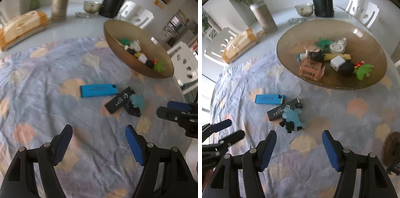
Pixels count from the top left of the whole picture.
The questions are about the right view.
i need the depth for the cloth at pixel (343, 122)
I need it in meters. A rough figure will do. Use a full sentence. The z-distance from the camera to the cloth at pixel (343, 122) is 0.18 meters.
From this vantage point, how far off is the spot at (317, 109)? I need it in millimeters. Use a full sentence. From where the picture was taken, the spot at (317, 109) is about 197 millimeters away.
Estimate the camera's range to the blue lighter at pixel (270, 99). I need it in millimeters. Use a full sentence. The z-distance from the camera to the blue lighter at pixel (270, 99) is 214 millimeters.
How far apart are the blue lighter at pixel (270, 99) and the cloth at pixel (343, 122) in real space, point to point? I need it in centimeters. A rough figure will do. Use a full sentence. The Euclidean distance from the blue lighter at pixel (270, 99) to the cloth at pixel (343, 122) measures 17 centimeters.
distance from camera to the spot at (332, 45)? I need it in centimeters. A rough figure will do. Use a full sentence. Seen from the camera, the spot at (332, 45) lies at a depth of 23 centimeters.
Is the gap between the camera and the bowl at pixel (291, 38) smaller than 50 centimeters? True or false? True.
